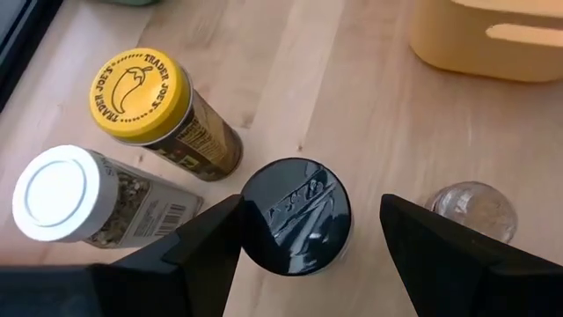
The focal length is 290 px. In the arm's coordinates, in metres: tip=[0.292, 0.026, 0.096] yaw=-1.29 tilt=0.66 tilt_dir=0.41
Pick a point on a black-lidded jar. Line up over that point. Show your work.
Black-lidded jar: at (296, 216)
Where the gripper would land: (310, 211)
Gap right in the picture ~ -0.005 m
Gap up in the picture ~ -0.002 m
Picture right, in the arm's axes = (cos(yaw), sin(yaw)) = (cos(-1.29), sin(-1.29)) = (0.277, -0.961)
Picture up, in the arm's axes = (-sin(yaw), cos(yaw)) = (0.961, 0.277)
Move = gap right * picture right + gap up * picture up = -0.005 * (0.277, -0.961) + (-0.002) * (0.961, 0.277) = (-0.003, 0.004) m
Goal = tip + move = (0.292, 0.026) + (-0.003, 0.004) = (0.289, 0.030) m
Length of the move = sqrt((-0.003)**2 + 0.004**2) = 0.005 m
Lined up already (within 0.02 m)? 0.005 < 0.02, so yes
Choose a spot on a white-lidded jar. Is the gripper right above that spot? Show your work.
White-lidded jar: at (60, 191)
Where the gripper would land: (310, 211)
Gap right in the picture ~ -0.111 m
Gap up in the picture ~ 0.010 m
Picture right, in the arm's axes = (cos(yaw), sin(yaw)) = (cos(-1.29), sin(-1.29)) = (0.277, -0.961)
Picture up, in the arm's axes = (-sin(yaw), cos(yaw)) = (0.961, 0.277)
Move = gap right * picture right + gap up * picture up = -0.111 * (0.277, -0.961) + 0.010 * (0.961, 0.277) = (-0.021, 0.109) m
Goal = tip + move = (0.292, 0.026) + (-0.021, 0.109) = (0.271, 0.135) m
Length of the move = sqrt((-0.021)**2 + 0.109**2) = 0.111 m
Lined up (within 0.02 m)? 0.111 >= 0.02, so no
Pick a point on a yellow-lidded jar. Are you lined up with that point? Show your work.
Yellow-lidded jar: at (140, 95)
Where the gripper would land: (310, 211)
Gap right in the picture ~ -0.077 m
Gap up in the picture ~ 0.054 m
Picture right, in the arm's axes = (cos(yaw), sin(yaw)) = (cos(-1.29), sin(-1.29)) = (0.277, -0.961)
Picture up, in the arm's axes = (-sin(yaw), cos(yaw)) = (0.961, 0.277)
Move = gap right * picture right + gap up * picture up = -0.077 * (0.277, -0.961) + 0.054 * (0.961, 0.277) = (0.031, 0.089) m
Goal = tip + move = (0.292, 0.026) + (0.031, 0.089) = (0.323, 0.115) m
Length of the move = sqrt(0.031**2 + 0.089**2) = 0.094 m
Lined up (within 0.02 m)? 0.094 >= 0.02, so no
